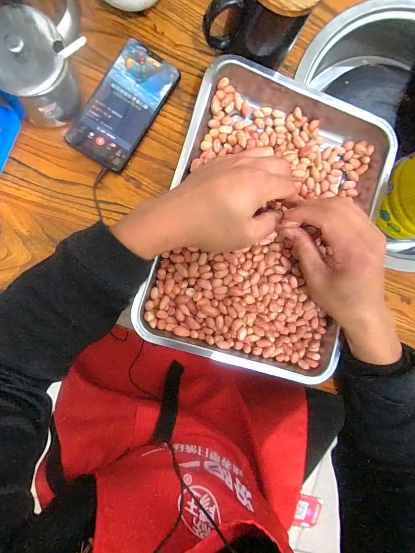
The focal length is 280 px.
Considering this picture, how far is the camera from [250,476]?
50.8 centimetres

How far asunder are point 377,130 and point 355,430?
0.394 m

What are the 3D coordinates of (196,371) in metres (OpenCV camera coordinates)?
(-0.022, 0.197, 0.588)

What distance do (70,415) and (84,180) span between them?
1.340ft

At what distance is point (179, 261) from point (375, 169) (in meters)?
0.288

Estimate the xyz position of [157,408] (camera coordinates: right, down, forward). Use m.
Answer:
(-0.087, 0.228, 0.493)

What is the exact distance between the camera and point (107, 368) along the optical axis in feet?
1.700

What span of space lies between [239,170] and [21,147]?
26.2cm

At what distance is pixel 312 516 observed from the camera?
1.242 metres

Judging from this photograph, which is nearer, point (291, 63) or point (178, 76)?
point (178, 76)

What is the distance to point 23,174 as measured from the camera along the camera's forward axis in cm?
33.0

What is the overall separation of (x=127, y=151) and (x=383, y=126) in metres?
0.324

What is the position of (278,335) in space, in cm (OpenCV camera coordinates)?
(9.1, 7.5, 36.4)

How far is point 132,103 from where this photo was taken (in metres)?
0.342

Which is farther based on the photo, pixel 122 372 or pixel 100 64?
pixel 122 372

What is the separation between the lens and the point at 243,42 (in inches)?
13.10

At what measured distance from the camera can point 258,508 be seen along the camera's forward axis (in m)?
0.465

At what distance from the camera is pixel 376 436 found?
13.74 inches

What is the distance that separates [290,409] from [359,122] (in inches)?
20.77

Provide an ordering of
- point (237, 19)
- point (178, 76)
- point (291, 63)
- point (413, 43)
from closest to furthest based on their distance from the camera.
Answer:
1. point (237, 19)
2. point (178, 76)
3. point (291, 63)
4. point (413, 43)

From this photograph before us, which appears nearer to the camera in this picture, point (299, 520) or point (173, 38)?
point (173, 38)

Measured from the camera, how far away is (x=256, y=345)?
0.353 m

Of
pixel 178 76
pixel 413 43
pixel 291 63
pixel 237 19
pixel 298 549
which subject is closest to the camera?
pixel 237 19
